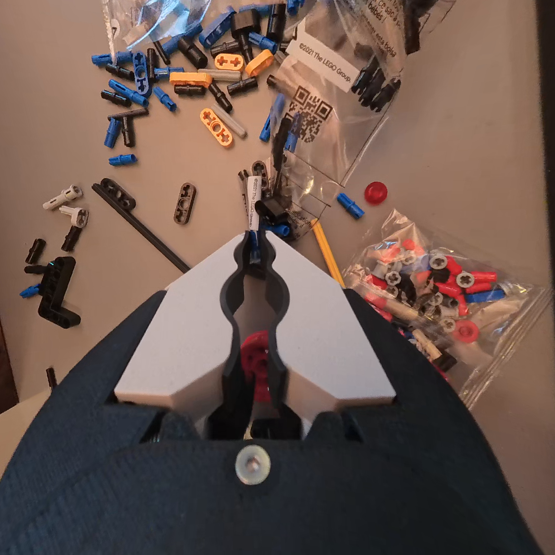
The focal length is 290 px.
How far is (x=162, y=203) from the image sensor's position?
16.0 centimetres

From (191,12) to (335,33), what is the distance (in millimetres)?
93

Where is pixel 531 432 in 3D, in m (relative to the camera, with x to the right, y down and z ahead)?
(0.125, 0.076, 0.159)

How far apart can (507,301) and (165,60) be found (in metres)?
0.214

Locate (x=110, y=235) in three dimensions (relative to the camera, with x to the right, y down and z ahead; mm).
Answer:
(-101, -26, 164)

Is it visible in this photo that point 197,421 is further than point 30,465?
Yes

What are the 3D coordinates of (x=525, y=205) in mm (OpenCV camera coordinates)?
(117, -35, 147)

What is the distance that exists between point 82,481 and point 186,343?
34mm

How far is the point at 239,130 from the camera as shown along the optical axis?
0.147 meters

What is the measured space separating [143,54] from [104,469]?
18.9 cm

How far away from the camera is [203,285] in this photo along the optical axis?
0.314ft

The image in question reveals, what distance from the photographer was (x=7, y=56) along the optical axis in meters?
0.155

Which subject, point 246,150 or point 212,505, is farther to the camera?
point 246,150

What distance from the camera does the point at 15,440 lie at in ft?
0.602

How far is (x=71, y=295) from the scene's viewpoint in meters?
0.170

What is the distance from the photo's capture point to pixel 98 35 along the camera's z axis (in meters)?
0.151

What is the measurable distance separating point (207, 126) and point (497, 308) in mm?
172

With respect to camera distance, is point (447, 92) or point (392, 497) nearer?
point (392, 497)

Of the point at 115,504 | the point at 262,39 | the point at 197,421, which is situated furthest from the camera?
the point at 262,39

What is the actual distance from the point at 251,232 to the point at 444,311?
0.103m

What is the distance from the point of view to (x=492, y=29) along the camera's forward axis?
0.139 meters

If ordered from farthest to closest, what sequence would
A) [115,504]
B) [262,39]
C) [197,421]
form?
[262,39] → [197,421] → [115,504]

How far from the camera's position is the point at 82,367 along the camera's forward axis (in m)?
0.067
